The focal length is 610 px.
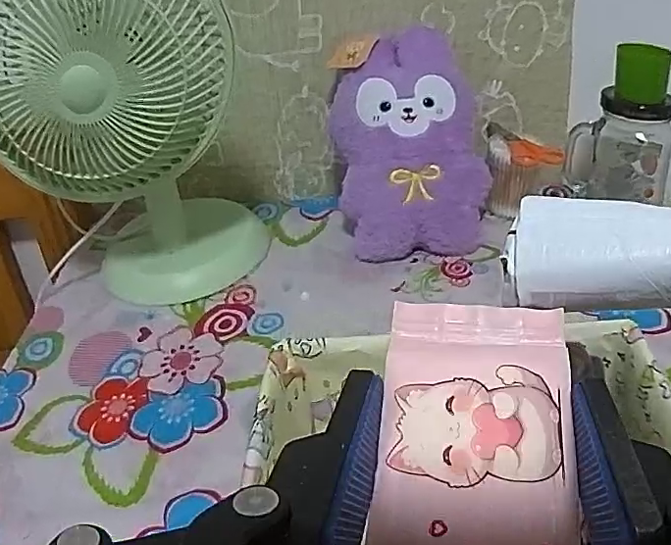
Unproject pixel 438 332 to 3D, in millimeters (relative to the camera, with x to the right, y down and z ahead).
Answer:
(22, 13, 130)

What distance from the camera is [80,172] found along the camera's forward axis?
42.2 cm

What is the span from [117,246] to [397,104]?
12.18 inches

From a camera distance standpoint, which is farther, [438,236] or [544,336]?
[438,236]

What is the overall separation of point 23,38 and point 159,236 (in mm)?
241

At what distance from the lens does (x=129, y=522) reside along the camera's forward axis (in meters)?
0.336

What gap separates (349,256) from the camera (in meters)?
0.565

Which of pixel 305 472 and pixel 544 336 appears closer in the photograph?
pixel 305 472

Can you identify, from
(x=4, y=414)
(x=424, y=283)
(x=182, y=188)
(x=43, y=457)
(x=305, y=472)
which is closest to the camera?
(x=305, y=472)

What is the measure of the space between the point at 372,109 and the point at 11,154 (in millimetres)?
316

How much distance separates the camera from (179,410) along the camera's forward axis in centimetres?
41.6

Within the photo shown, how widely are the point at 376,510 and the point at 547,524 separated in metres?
0.032

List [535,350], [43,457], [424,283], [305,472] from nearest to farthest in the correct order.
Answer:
1. [305,472]
2. [535,350]
3. [43,457]
4. [424,283]

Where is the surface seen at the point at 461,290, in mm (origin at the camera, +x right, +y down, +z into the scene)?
(105, 16, 497)

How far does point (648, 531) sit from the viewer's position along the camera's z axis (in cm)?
6.4

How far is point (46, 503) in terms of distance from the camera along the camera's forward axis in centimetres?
35.0

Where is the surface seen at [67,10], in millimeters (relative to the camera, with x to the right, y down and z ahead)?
(-191, -169, 354)

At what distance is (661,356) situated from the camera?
1.303 ft

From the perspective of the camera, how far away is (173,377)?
446mm

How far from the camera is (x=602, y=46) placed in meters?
0.566

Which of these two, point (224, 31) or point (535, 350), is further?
point (224, 31)

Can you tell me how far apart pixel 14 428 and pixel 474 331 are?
410 millimetres

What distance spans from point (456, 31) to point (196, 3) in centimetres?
29.8
